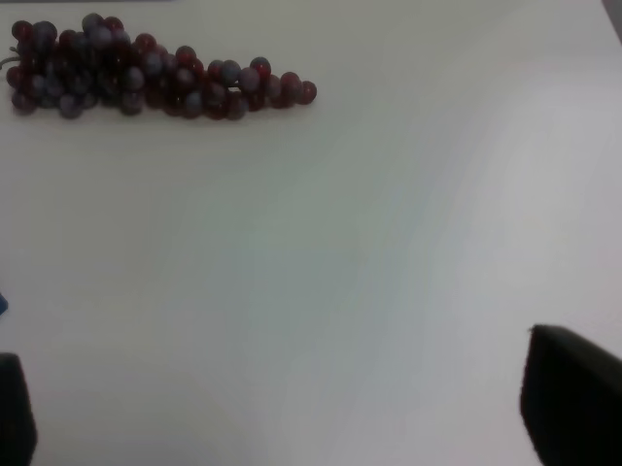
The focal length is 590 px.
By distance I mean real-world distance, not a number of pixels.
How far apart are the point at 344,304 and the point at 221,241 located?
108mm

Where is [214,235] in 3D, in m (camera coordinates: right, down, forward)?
(-0.080, -0.008, 0.464)

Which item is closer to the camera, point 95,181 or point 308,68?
point 95,181

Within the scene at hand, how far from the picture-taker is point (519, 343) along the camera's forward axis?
0.42m

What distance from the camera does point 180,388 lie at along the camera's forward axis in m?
0.39

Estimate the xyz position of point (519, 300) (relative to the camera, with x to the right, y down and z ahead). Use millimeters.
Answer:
(151, 41, 448)

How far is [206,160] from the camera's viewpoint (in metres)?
0.51

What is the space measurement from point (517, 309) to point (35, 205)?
0.38 m

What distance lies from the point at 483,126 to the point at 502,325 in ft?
0.70

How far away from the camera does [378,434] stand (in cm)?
37.7

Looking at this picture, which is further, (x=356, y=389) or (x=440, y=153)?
(x=440, y=153)

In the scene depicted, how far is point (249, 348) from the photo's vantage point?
1.338 ft

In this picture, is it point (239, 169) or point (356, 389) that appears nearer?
point (356, 389)

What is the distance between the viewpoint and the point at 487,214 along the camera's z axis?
49.6 cm

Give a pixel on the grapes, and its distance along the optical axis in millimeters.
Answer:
(145,80), 524 millimeters

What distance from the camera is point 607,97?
1.944 ft

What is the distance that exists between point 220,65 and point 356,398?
313 millimetres

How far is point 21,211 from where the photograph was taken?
469 millimetres
